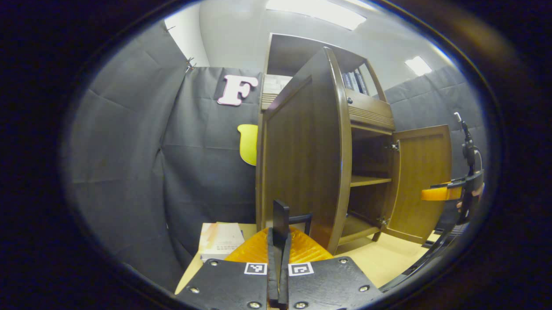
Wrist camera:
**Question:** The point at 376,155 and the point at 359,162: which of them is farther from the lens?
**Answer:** The point at 359,162

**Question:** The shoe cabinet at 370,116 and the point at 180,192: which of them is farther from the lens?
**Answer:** The point at 180,192

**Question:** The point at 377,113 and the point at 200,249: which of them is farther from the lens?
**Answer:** The point at 377,113

